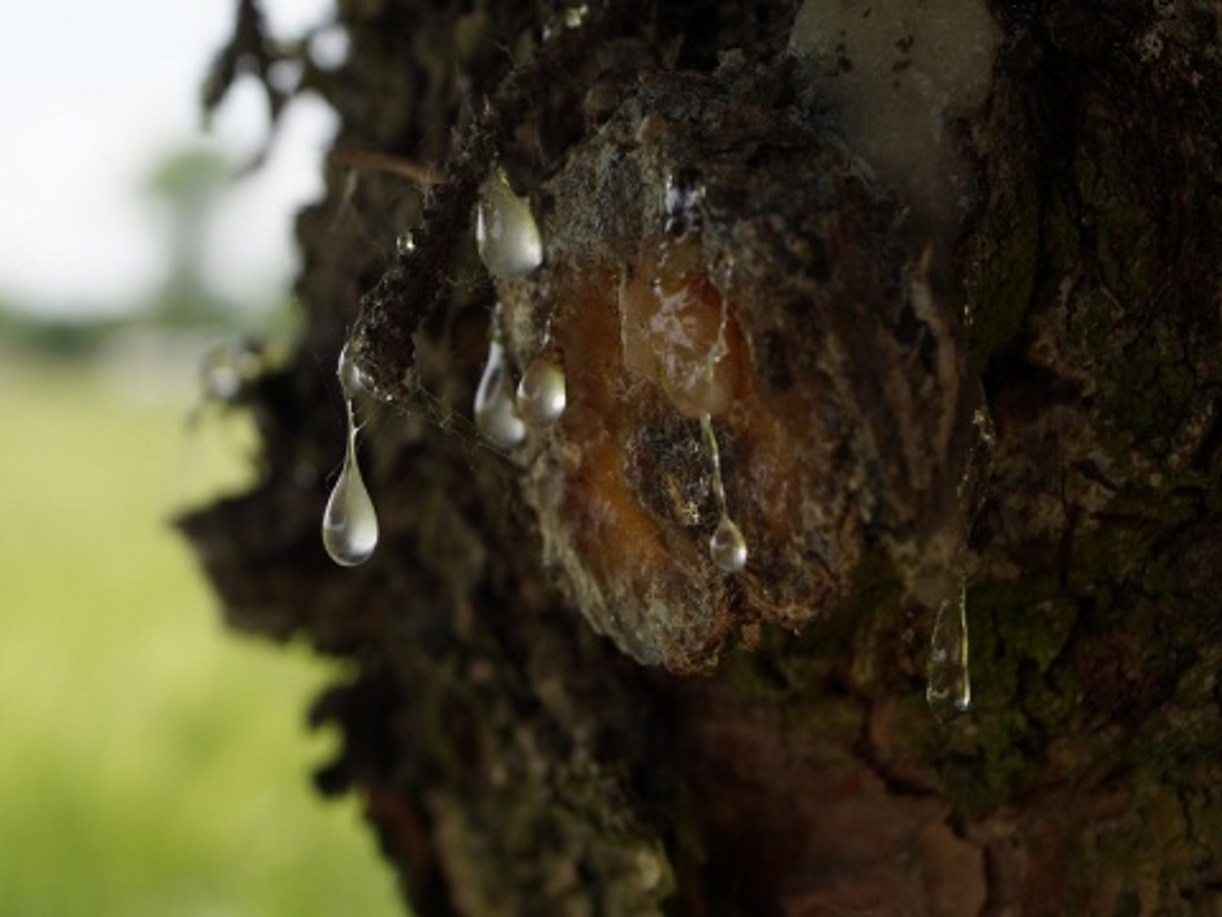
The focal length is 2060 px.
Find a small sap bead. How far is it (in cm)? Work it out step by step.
Pixel: (350, 513)
Edge pixels: (350, 408), (350, 564)
Size in the image = 564 - 408 = 156 px
Actual size ≈ 1.7 cm
Distance = focal length × actual size / size in the image = 2060 × 1.7 / 156 = 22.4 cm
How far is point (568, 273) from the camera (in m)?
0.21
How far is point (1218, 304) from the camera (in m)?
0.21
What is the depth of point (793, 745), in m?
0.24
